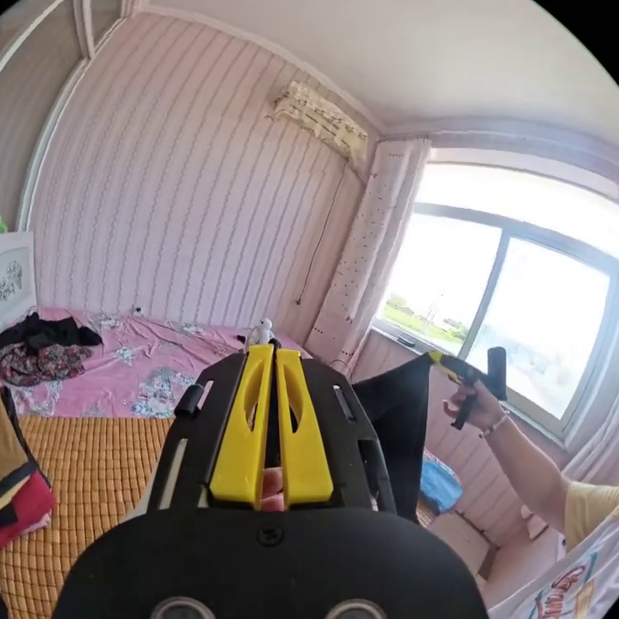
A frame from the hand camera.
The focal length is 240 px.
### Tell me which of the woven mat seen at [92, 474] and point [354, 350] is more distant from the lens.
Point [354, 350]

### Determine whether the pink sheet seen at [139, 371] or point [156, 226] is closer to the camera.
The pink sheet seen at [139, 371]

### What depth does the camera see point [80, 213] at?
143 cm

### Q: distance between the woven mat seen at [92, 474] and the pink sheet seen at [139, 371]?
75 cm

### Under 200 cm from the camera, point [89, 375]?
Yep

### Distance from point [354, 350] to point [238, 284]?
151 cm

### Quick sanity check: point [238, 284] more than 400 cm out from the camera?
Nope

